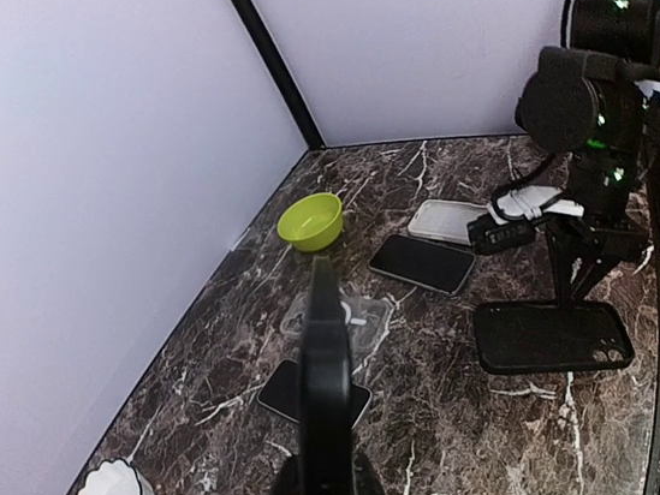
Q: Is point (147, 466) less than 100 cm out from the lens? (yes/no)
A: yes
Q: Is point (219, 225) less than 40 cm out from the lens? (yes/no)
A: no
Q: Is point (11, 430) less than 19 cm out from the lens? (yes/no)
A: no
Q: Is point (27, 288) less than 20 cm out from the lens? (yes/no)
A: no
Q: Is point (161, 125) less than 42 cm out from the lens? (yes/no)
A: no
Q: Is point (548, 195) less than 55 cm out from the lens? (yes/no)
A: yes
